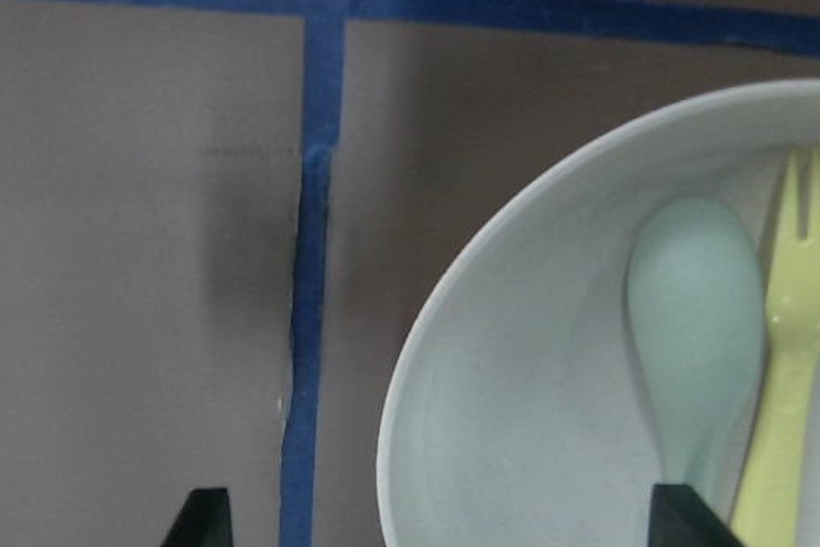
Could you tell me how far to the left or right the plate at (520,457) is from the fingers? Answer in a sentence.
Centering the tool tip on the plate at (520,457) calls for a sideways translation of 2.8 cm right.
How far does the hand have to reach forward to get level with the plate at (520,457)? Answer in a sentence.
The fingertips would come level with the plate at (520,457) after a forward move of 6.4 cm.
